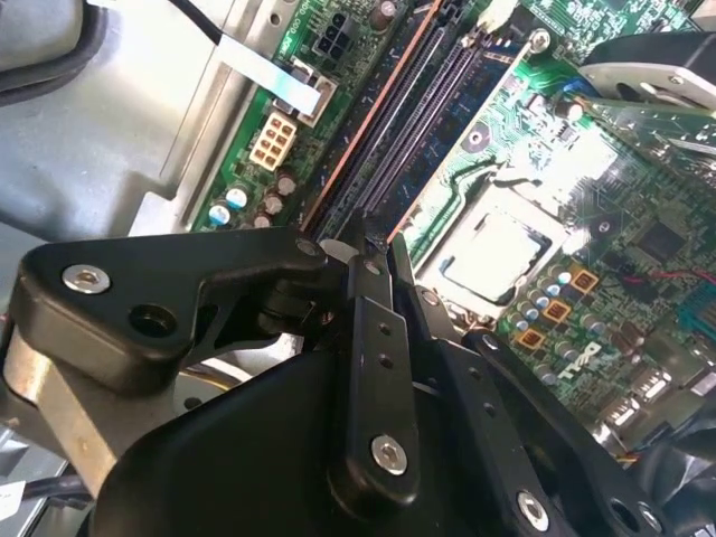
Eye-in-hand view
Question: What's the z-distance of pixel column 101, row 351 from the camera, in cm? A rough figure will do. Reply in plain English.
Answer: From the lens, pixel column 101, row 351 is about 6 centimeters away.

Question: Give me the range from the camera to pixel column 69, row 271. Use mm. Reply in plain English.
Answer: Pixel column 69, row 271 sits 69 millimeters from the camera.

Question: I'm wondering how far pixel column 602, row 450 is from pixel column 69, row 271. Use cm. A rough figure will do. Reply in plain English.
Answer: The 3D distance between pixel column 69, row 271 and pixel column 602, row 450 comes to 11 centimeters.

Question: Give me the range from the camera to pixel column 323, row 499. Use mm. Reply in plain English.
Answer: Pixel column 323, row 499 appears at a camera distance of 60 millimeters.

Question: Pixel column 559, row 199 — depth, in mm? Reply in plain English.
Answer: Seen from the camera, pixel column 559, row 199 lies at a depth of 189 millimeters.

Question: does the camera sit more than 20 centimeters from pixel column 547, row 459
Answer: No

